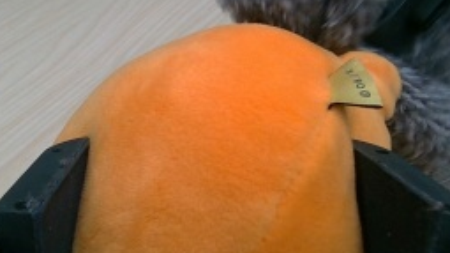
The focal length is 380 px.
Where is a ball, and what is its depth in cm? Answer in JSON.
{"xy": [221, 191], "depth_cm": 7.8}
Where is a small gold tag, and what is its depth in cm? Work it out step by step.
Position in the image: (355, 85)
Edge pixels: (330, 83), (375, 83)
Size in the image = 375 - 330 = 45 px
Real size ≈ 1.0 cm
Distance = focal length · real size / size in the image = 380 · 1.0 / 45 = 8.4 cm
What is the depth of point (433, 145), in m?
0.13
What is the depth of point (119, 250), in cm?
7.8
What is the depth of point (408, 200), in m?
0.07
